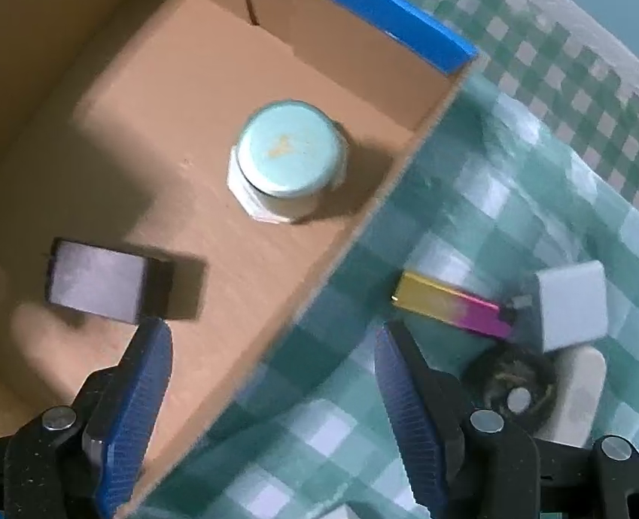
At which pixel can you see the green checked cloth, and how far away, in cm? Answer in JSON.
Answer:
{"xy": [578, 255], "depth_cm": 27.4}

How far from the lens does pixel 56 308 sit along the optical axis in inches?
10.17

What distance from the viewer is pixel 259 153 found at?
0.184m

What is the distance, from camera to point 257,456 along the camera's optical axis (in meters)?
0.262

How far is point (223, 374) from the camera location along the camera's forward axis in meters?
0.261

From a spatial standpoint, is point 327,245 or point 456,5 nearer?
point 327,245

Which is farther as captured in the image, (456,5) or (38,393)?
(456,5)

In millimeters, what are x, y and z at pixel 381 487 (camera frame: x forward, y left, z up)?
(264, -41, -142)

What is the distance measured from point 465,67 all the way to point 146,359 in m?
0.158

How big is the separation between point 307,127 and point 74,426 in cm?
14.7

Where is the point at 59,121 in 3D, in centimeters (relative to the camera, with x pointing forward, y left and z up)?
(26.2, 17.1, 8.9)

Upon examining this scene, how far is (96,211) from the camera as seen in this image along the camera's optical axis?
0.858 ft

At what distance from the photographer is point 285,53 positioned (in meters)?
0.270

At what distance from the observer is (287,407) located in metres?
0.264

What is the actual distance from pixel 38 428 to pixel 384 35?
194mm

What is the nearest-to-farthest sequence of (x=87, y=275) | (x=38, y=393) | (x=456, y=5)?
1. (x=87, y=275)
2. (x=38, y=393)
3. (x=456, y=5)

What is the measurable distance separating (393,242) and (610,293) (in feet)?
0.529

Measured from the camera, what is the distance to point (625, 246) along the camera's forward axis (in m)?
0.275
